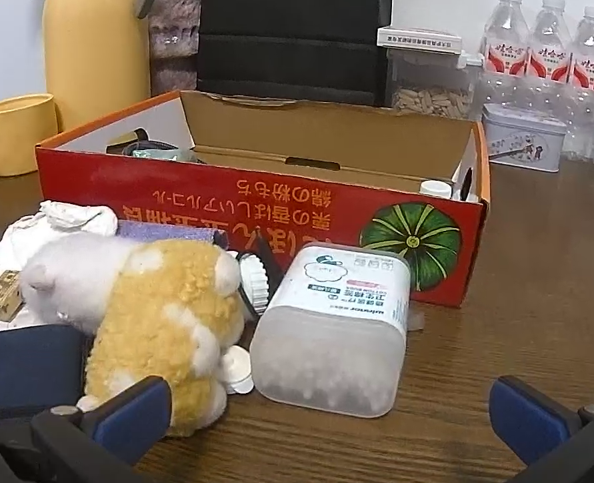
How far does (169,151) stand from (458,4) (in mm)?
486

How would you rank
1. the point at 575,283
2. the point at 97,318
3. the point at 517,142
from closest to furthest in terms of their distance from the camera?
the point at 97,318
the point at 575,283
the point at 517,142

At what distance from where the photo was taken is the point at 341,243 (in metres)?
0.299

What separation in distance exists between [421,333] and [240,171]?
0.143 metres

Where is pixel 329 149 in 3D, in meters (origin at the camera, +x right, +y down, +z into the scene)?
(0.033, -0.096, 0.514)

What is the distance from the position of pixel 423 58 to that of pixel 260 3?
0.231 meters

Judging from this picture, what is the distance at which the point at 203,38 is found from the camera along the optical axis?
0.655 metres

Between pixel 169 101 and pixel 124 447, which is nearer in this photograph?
pixel 124 447

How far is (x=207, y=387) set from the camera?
19.4 centimetres

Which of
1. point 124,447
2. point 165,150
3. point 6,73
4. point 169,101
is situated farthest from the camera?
point 6,73

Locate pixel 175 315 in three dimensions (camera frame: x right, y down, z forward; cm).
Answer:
(-4.9, 3.0, 19.7)

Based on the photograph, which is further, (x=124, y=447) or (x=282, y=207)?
(x=282, y=207)

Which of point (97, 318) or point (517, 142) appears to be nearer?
point (97, 318)

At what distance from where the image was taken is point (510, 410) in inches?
4.61

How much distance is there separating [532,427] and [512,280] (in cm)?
24.7

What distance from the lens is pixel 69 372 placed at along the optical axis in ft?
0.652

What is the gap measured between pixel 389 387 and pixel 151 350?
0.335 feet

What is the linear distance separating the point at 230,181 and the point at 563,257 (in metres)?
0.267

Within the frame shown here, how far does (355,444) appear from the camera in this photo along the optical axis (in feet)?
0.666

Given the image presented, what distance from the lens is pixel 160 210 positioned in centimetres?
33.0

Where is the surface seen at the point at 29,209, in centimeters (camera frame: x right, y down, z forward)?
(-25.3, -3.1, 42.3)

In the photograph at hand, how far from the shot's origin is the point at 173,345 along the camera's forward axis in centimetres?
18.5

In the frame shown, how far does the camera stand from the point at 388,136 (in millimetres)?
488
